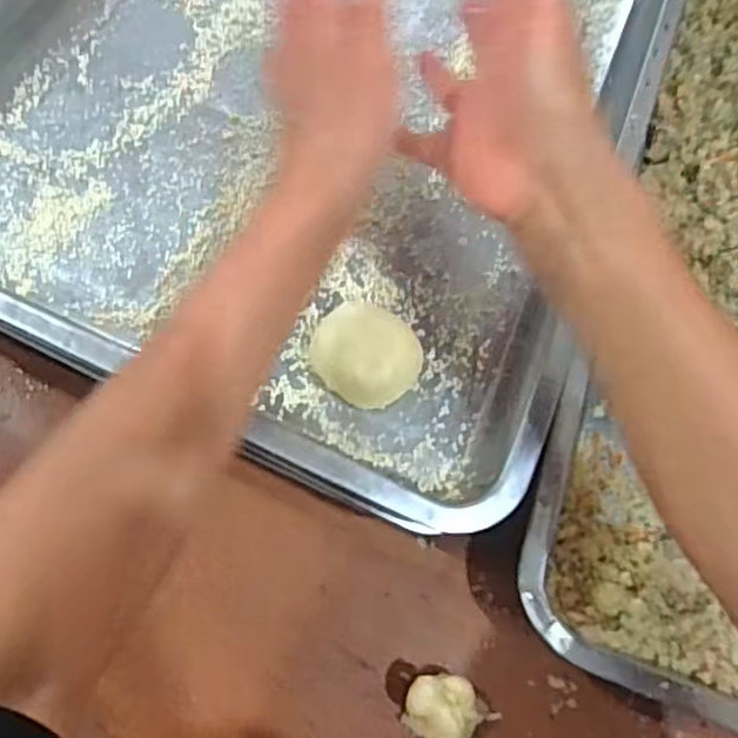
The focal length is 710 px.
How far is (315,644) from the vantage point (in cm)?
40.1

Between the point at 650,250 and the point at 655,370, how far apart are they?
4.4 cm

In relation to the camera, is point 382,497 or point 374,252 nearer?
point 382,497

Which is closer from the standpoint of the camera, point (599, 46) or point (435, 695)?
point (435, 695)

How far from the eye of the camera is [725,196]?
455 millimetres

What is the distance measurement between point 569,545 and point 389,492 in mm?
135

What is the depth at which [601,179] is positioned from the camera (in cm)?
27.2

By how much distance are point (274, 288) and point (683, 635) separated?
0.27 m

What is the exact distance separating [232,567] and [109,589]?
16.1 cm

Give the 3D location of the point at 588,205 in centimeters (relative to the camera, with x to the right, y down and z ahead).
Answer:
(8.2, -6.3, 27.5)

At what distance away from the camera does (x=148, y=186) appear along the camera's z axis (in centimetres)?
41.1

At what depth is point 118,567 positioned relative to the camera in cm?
24.1

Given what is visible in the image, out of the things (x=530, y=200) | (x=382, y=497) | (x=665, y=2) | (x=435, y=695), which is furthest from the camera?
(x=665, y=2)

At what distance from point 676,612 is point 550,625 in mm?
67

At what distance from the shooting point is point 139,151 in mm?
418

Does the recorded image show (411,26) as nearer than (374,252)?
No

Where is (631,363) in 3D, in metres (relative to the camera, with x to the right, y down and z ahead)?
(0.097, -0.003, 0.279)

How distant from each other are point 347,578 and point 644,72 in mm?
339

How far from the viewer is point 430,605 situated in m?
0.41

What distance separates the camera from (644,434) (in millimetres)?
281

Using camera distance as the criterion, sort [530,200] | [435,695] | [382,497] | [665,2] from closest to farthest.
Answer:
[530,200] → [382,497] → [435,695] → [665,2]

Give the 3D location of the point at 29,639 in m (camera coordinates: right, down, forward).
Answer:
(-0.102, 0.080, 0.214)

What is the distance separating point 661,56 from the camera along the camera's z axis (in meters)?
0.42
